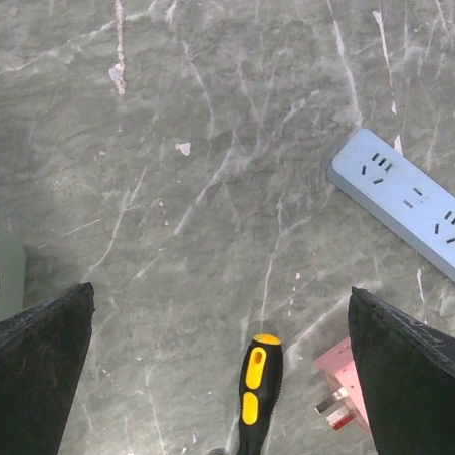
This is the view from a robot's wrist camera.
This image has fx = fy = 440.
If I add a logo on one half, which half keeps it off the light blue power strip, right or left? left
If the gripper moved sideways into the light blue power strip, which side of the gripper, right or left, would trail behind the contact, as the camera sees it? left
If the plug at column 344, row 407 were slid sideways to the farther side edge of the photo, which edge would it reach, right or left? left
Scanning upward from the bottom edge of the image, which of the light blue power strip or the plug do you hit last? the light blue power strip
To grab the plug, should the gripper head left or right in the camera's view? right
